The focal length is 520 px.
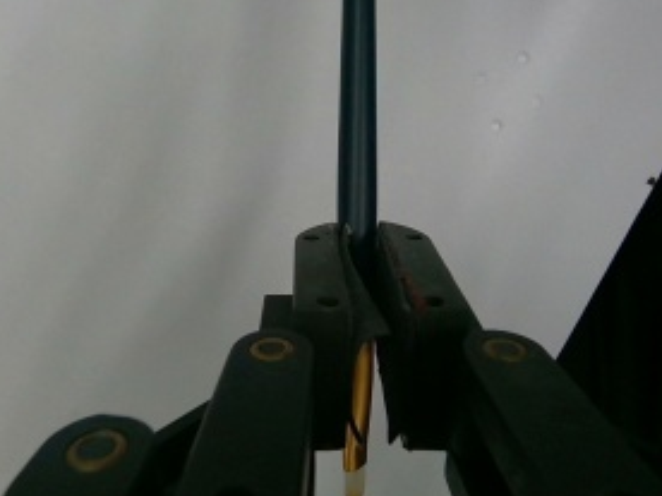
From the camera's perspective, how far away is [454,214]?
170 millimetres

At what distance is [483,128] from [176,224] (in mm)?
103

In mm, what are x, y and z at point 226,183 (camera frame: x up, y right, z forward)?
(21, -33, 164)

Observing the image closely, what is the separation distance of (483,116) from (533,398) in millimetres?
123

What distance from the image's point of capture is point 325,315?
76 mm

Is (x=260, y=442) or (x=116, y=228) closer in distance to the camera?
(x=260, y=442)

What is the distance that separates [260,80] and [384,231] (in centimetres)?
8.4

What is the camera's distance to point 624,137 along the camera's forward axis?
0.566 ft

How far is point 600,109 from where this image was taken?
17.1 centimetres

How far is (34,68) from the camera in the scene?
156 millimetres

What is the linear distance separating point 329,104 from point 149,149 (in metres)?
0.06

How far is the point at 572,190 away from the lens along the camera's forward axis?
0.567 ft

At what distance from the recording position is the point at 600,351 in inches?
10.82

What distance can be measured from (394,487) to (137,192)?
0.427 ft

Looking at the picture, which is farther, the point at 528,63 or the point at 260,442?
the point at 528,63

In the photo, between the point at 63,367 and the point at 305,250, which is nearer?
the point at 305,250

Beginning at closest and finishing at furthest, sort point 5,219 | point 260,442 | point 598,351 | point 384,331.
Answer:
point 260,442 < point 384,331 < point 5,219 < point 598,351

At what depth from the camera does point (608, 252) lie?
176 mm

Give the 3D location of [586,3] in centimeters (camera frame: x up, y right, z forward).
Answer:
(7.7, 8.0, 16.6)

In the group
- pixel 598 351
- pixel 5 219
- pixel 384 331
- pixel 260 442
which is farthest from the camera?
pixel 598 351

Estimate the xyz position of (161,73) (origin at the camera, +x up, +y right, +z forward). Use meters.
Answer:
(0.054, -0.053, 0.159)

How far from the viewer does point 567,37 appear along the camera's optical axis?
0.17m

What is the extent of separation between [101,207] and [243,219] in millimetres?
45
